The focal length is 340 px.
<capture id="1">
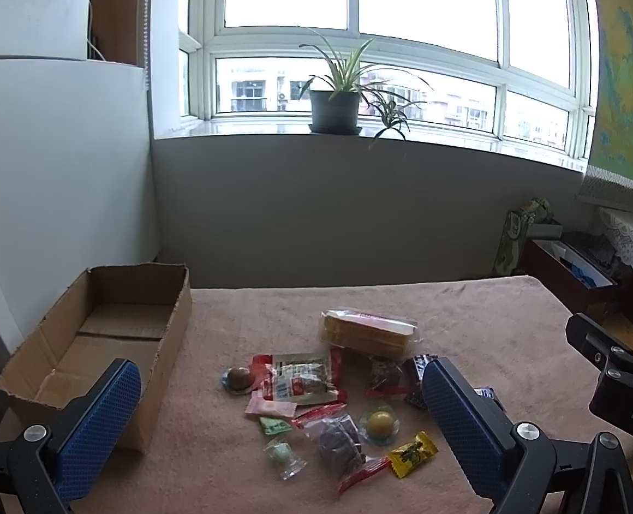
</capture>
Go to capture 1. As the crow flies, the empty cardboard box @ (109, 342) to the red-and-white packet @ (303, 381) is 253 millimetres.
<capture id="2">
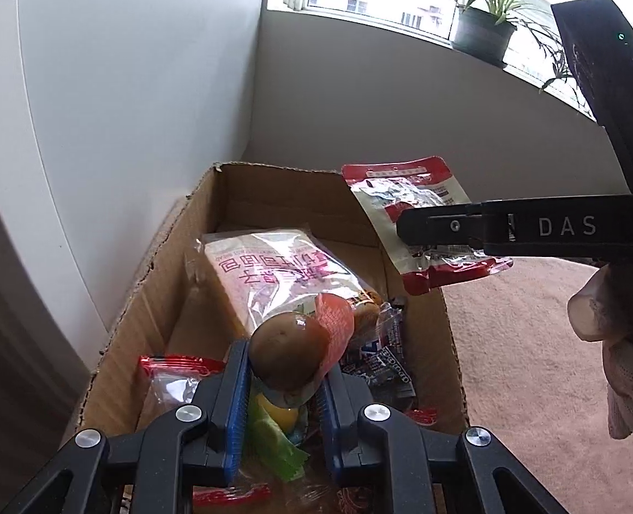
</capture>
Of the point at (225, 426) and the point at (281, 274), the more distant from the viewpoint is the point at (281, 274).
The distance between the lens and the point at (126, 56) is 170 millimetres.
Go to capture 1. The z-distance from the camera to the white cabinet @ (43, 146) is 344 millimetres.
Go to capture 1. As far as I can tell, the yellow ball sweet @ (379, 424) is 285 millimetres from the camera.
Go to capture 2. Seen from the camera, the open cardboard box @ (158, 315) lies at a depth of 183 millimetres.
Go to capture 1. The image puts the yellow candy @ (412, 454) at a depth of 260 millimetres.
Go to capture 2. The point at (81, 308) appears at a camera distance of 163 millimetres.
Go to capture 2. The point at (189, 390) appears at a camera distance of 148 millimetres.
